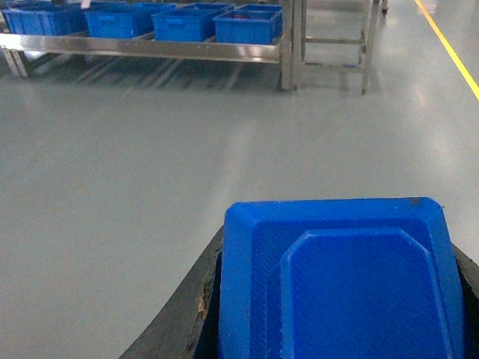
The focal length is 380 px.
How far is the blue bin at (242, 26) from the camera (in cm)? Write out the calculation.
True size ≈ 35.3 cm
Endpoints: (215, 26), (275, 28)
Size in the image = √((275 - 215)² + (28 - 26)²) = 60 px
Depth = focal length × true size / size in the image = 380 × 35.3 / 60 = 223.6 cm
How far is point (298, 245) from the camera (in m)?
0.068
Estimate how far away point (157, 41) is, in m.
2.286
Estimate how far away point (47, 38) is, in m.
2.320
